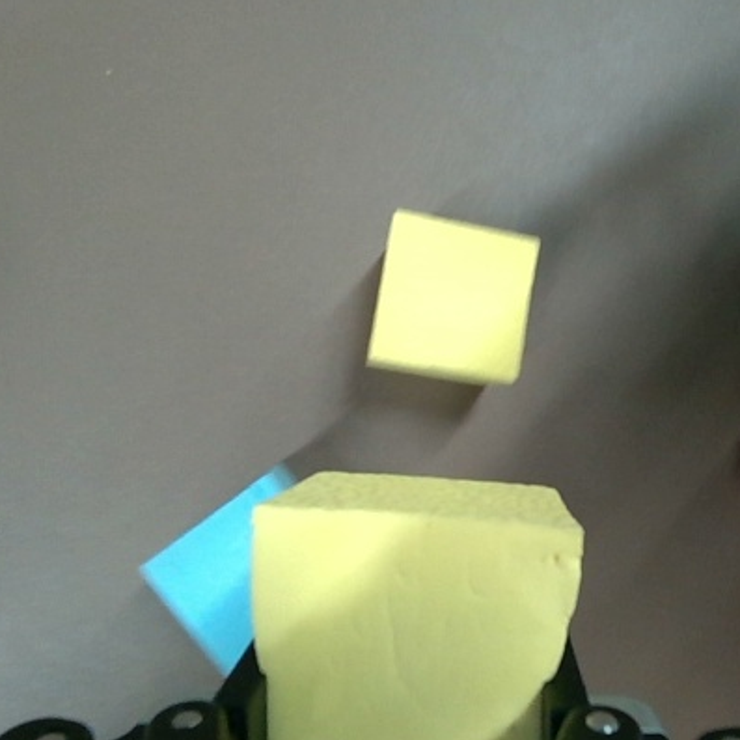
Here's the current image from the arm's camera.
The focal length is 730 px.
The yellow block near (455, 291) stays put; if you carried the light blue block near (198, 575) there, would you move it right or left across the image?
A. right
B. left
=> A.
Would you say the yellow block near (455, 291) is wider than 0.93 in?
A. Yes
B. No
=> A.
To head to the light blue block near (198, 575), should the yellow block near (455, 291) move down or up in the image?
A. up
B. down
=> B.
